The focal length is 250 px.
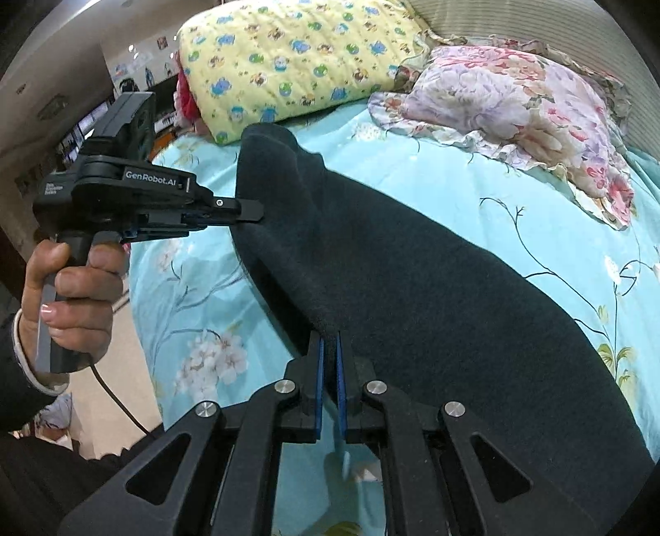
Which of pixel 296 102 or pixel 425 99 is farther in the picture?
pixel 296 102

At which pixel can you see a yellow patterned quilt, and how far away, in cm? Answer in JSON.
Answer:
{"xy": [289, 58], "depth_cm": 34.1}

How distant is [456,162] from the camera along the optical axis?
0.286 m

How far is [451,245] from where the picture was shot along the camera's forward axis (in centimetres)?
16.7

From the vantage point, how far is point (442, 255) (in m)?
0.164

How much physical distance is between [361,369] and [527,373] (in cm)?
9.6

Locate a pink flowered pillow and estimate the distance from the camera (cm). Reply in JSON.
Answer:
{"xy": [516, 107], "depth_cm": 23.4}

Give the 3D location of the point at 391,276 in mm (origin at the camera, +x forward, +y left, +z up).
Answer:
(166, -42, -4)

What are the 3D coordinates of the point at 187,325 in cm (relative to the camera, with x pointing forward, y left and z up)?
(20.3, 12.8, -5.0)

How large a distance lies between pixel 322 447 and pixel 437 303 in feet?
0.364

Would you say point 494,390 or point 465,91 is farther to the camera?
point 465,91

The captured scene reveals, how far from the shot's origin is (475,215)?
0.225 metres

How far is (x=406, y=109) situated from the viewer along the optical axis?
37.0 centimetres

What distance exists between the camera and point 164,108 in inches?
68.47

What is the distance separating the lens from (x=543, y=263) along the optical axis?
17.2 centimetres

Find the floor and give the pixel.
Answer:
[130, 364]

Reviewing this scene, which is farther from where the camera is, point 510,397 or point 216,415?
point 510,397

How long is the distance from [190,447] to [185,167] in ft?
1.456

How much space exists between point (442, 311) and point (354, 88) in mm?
454

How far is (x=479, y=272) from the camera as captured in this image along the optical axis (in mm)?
146
